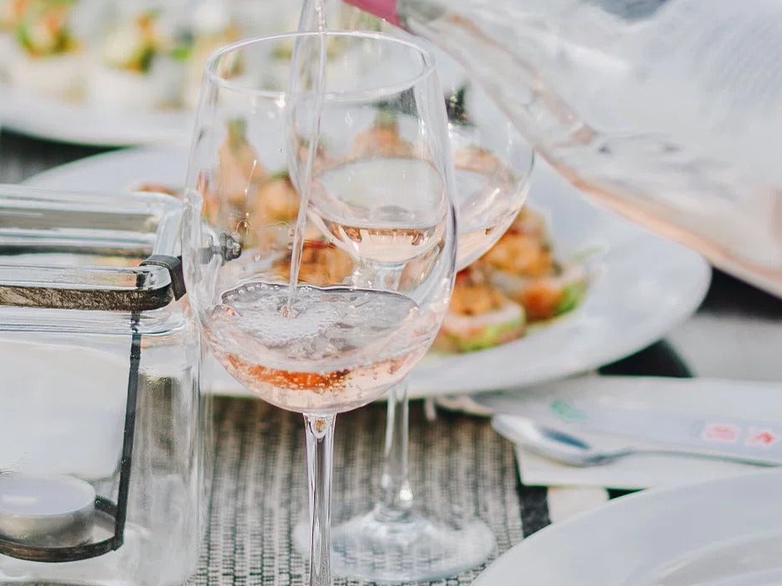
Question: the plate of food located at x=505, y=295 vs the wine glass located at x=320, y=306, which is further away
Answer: The plate of food sits farther back.

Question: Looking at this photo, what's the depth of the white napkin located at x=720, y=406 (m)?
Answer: 1.37 m, roughly.

